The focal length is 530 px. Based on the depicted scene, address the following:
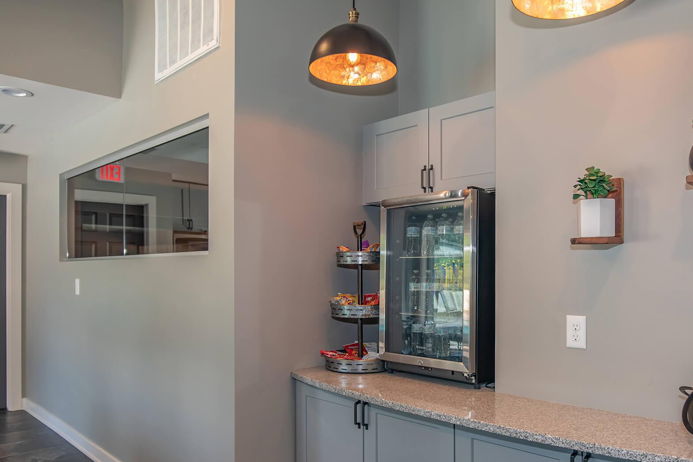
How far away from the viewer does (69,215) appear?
4.42m

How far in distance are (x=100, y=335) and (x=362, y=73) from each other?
2612 millimetres

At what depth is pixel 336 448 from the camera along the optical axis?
7.93 feet

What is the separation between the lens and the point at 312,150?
287cm

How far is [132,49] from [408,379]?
2617 millimetres

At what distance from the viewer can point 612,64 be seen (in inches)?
76.3

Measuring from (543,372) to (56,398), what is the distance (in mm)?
4027

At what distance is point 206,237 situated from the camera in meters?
2.79

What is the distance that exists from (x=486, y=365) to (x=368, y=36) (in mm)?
1486

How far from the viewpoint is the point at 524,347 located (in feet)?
6.94

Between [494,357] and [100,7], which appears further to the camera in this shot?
[100,7]

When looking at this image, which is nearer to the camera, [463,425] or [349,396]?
[463,425]

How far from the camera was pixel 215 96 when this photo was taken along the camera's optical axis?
2.68 metres

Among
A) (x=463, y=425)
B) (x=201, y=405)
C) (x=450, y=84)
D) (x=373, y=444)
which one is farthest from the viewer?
(x=450, y=84)

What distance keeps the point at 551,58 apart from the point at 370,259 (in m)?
1.23

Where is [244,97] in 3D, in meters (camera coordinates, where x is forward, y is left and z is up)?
(2.60, 0.47, 0.62)

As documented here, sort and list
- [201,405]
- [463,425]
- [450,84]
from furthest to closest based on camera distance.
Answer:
[450,84]
[201,405]
[463,425]

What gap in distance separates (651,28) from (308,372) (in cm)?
207

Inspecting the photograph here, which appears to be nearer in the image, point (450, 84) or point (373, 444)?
point (373, 444)

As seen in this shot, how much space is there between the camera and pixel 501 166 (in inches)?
88.3

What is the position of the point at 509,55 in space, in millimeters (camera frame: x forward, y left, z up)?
(2262, -691, 733)

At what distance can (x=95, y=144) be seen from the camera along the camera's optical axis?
3.90m

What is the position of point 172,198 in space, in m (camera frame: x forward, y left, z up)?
(3.13, 0.99, 0.18)
